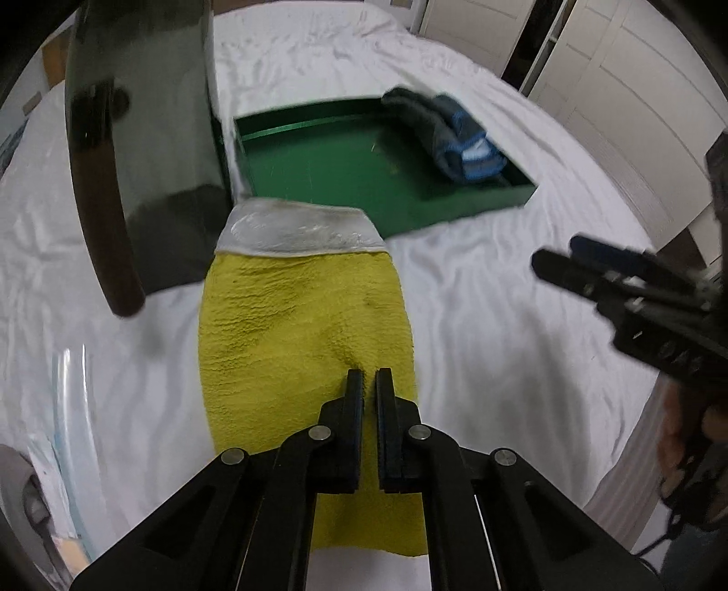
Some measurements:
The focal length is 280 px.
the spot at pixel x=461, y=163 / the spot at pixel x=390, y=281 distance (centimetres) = 18.4
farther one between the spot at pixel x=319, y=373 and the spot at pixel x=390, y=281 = spot at pixel x=390, y=281
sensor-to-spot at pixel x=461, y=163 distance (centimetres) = 24.7
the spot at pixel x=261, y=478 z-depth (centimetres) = 6.2
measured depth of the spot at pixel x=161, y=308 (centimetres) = 16.3
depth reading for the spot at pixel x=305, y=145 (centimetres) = 26.5
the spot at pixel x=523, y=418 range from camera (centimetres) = 17.7
